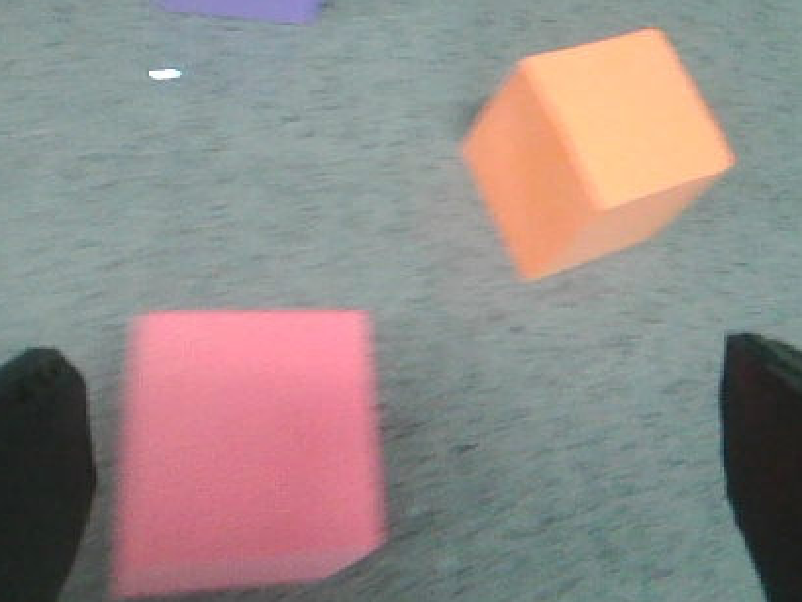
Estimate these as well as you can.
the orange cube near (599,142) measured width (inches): 3
